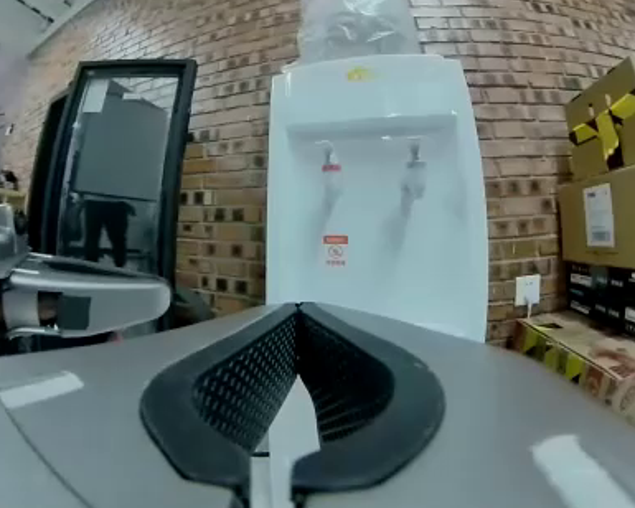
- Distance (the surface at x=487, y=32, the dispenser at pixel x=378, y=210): 89.7 cm
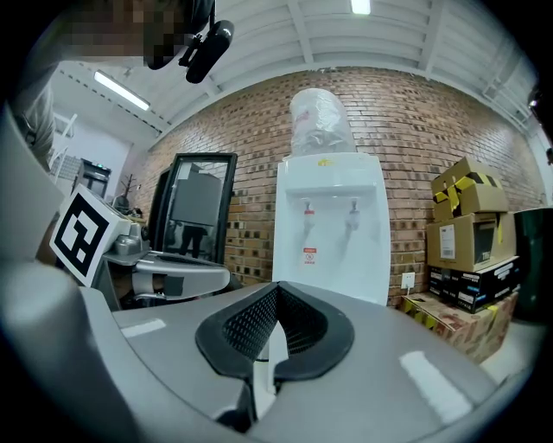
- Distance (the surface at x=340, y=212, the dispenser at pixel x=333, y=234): 6.2 cm
